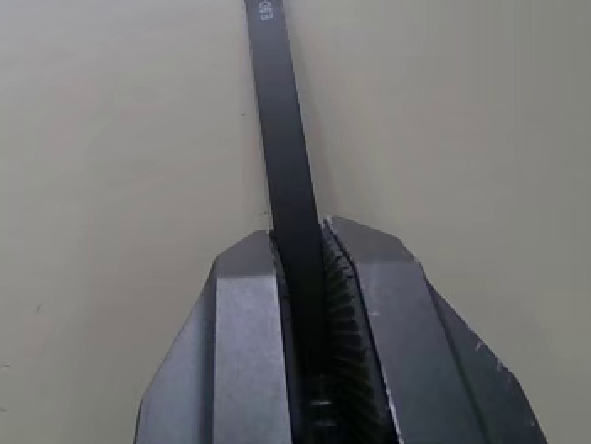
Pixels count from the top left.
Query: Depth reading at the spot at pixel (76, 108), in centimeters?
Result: 11.6
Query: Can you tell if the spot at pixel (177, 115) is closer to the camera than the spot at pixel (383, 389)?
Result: No.
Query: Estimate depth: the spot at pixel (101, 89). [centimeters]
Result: 11.8
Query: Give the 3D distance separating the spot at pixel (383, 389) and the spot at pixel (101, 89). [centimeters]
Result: 7.9
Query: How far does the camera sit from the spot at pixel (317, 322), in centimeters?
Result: 9.2
